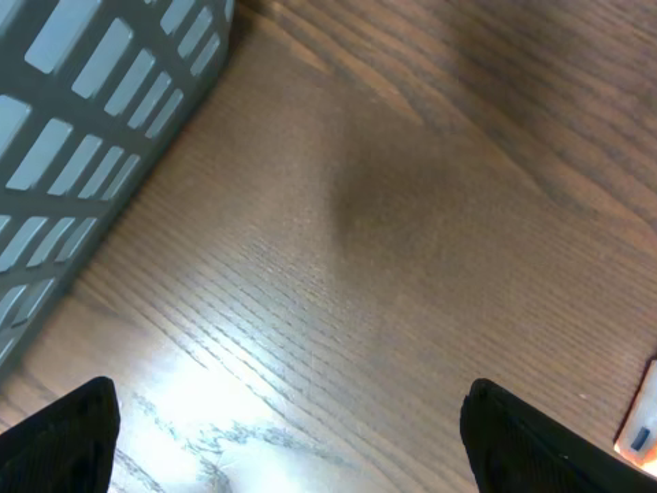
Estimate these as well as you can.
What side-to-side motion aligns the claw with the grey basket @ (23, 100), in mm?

70 mm left or so.

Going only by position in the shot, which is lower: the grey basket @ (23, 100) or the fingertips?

The fingertips are lower in the shot.

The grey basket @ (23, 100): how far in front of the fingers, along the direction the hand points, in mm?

That'd be 54 mm.

